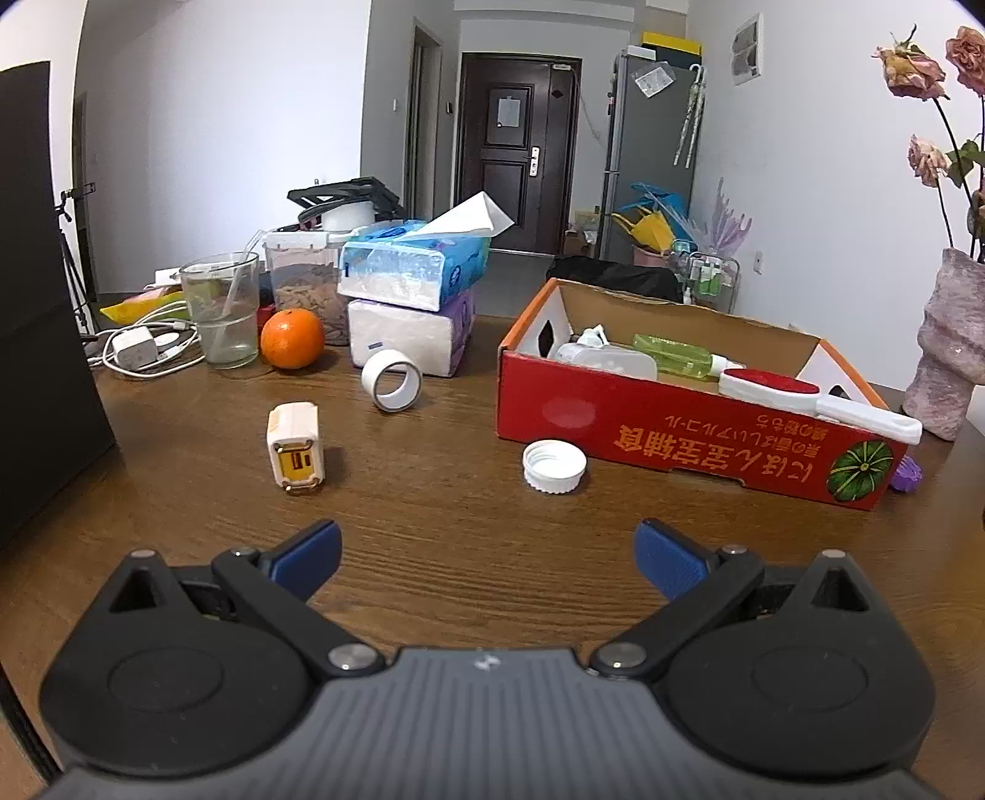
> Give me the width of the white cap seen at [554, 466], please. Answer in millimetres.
41 millimetres.
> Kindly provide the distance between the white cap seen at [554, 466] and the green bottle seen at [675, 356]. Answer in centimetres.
24.1 centimetres.
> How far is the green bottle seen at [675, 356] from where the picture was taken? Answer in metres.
0.455 metres.
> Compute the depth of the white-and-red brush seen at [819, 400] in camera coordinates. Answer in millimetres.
307 millimetres.
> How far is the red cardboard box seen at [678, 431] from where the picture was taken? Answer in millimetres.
295 millimetres.
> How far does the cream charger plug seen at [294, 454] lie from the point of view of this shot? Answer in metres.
0.265 metres.
